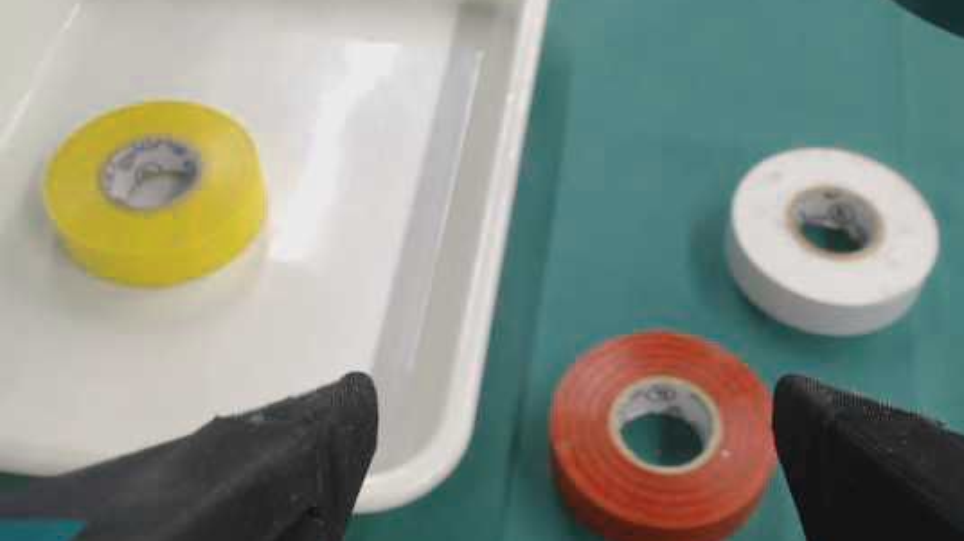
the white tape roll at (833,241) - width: 7.5 centimeters
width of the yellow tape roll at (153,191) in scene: 7.2 centimeters
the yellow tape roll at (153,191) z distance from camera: 42.3 centimeters
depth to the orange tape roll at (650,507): 34.7 centimeters
